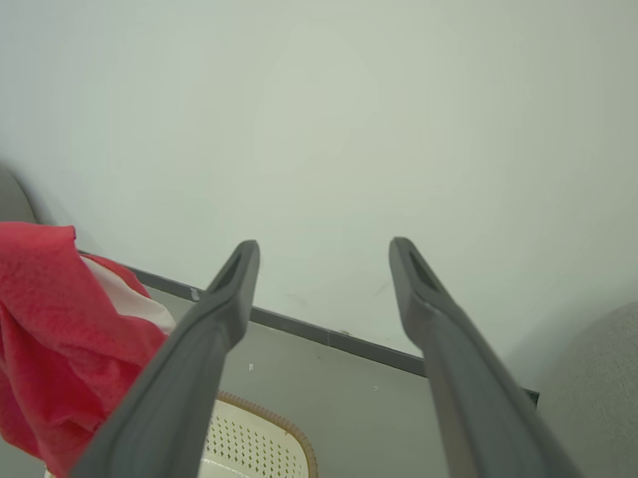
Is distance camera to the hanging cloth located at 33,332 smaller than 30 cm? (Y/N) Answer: Y
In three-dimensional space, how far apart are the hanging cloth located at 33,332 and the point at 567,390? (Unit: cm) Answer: roughly 52.0 cm
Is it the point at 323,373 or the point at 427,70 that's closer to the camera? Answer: the point at 427,70
